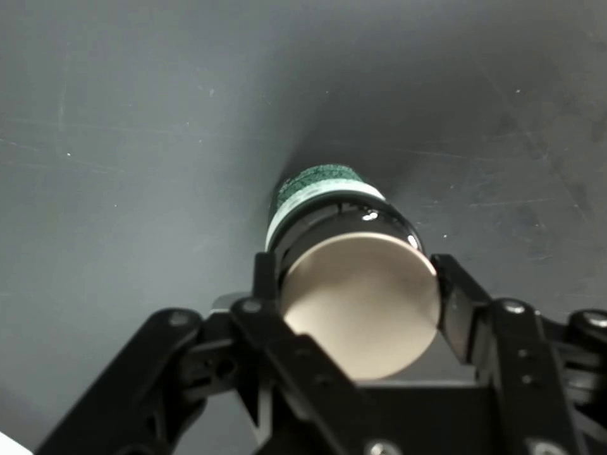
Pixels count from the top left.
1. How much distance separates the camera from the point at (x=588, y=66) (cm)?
25.8 centimeters
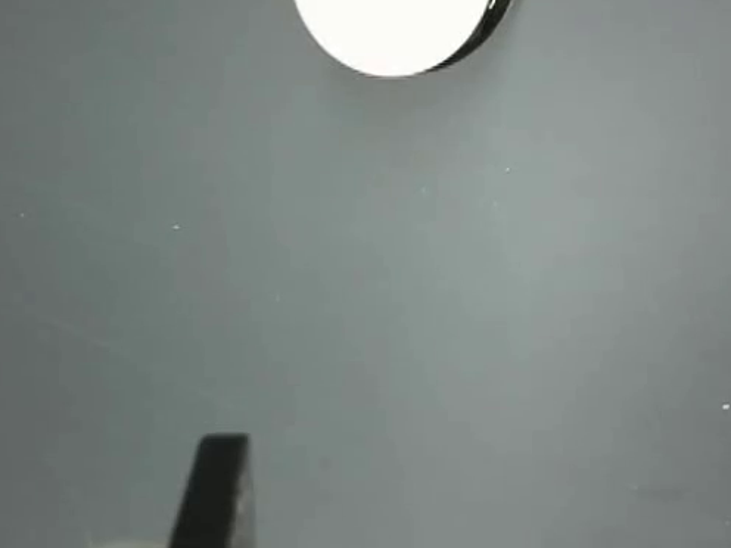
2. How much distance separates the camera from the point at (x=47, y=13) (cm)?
44.3 centimeters
